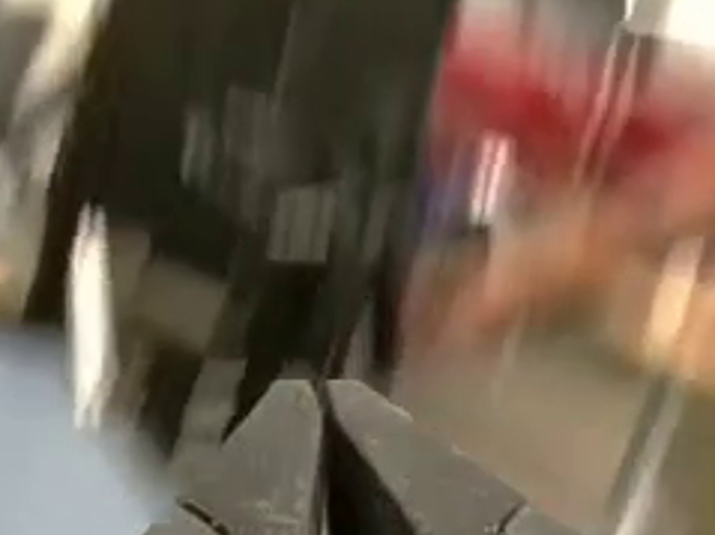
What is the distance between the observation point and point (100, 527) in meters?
0.563

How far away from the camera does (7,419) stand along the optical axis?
0.665 m

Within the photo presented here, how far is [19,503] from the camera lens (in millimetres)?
559

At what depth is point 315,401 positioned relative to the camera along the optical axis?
99 millimetres

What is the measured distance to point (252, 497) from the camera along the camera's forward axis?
0.075 m

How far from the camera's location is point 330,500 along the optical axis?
3.59 inches

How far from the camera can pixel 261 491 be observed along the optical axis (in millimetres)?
75
